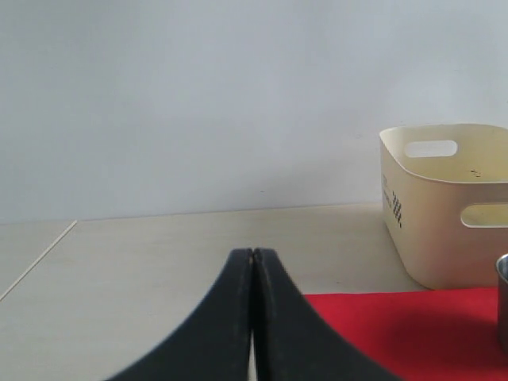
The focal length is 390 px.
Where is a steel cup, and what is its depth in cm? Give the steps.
Pixel: (502, 302)
Endpoints: (501, 255), (501, 345)
Span in the image = 345 - 255 = 90 px
Real span ≈ 8.3 cm
Distance from the camera = focal length * real span / span in the image = 390 * 8.3 / 90 = 36.0 cm
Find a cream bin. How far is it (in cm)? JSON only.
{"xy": [444, 215], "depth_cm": 40.9}
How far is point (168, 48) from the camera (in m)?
0.62
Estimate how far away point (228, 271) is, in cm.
9.9
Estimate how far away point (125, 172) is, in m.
0.70
